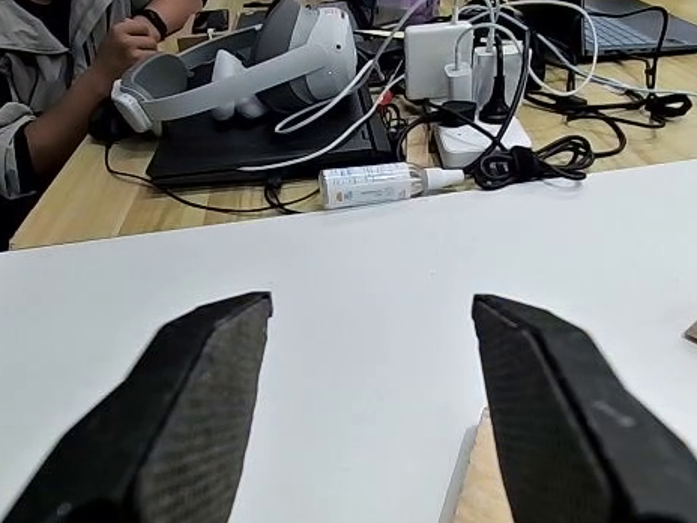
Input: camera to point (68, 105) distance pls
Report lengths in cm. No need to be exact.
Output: It's about 78cm away.
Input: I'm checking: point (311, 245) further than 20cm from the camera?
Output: yes
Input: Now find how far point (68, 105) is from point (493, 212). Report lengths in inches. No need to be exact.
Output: I get 28in.
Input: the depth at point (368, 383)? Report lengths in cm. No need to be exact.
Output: Somewhere near 29cm.
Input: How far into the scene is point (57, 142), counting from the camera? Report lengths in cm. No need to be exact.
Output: It's roughly 79cm from the lens.
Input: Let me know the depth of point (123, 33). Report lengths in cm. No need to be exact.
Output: I'd estimate 76cm.
